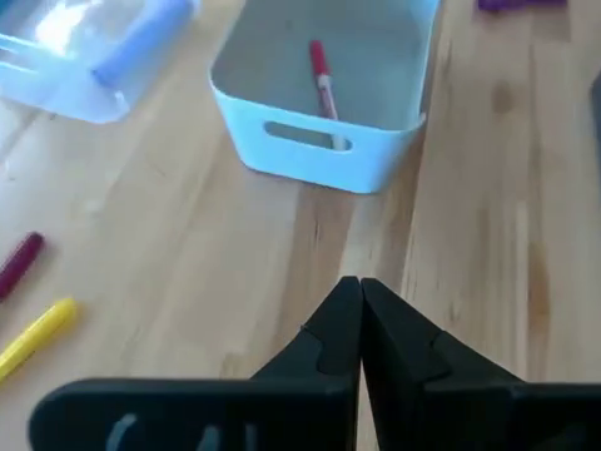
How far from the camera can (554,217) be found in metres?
0.298

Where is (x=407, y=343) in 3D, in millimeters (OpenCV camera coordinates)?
(19, 20, 68)

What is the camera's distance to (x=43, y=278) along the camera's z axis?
27.7 cm

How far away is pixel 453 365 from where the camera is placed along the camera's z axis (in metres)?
0.061

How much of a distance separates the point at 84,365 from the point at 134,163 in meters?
0.149

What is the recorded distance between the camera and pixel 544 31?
1.307ft

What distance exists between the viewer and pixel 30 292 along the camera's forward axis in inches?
10.74

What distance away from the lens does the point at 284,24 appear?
0.370 m

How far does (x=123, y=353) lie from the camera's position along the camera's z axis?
254 millimetres

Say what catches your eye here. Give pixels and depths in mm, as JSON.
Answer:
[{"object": "red marker", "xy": [319, 75], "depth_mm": 354}]

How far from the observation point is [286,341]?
0.257 meters

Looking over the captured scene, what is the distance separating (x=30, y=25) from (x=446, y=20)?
396 mm

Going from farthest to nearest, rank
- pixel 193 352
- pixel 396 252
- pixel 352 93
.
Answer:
pixel 352 93 → pixel 396 252 → pixel 193 352

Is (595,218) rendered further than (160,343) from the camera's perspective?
Yes

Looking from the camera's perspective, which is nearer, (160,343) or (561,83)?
(160,343)

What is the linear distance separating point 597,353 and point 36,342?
35.4 cm

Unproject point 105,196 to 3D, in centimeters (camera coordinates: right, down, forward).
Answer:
(-14.2, -2.2, 30.7)
